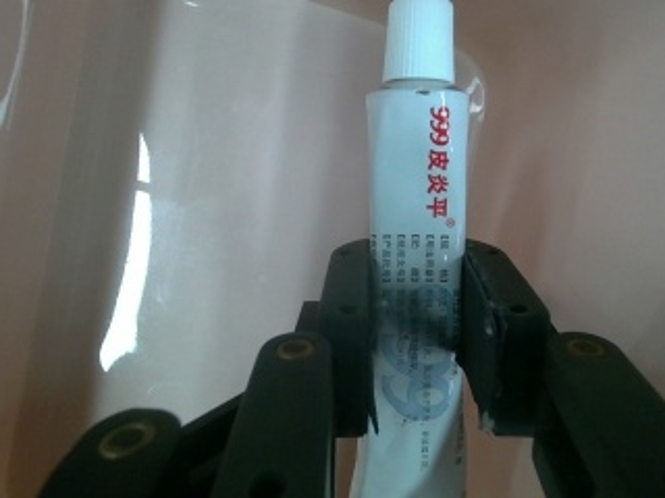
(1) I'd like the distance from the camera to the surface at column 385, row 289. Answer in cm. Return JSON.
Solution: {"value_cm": 9.3}
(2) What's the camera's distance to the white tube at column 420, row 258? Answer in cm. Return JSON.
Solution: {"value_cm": 9.1}
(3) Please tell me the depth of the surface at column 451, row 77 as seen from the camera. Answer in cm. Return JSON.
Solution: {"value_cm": 9.1}
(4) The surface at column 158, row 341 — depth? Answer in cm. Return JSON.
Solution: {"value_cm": 16.7}
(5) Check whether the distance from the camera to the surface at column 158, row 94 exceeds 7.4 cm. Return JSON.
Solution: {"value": true}
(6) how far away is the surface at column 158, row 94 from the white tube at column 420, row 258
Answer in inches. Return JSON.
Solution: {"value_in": 4.6}
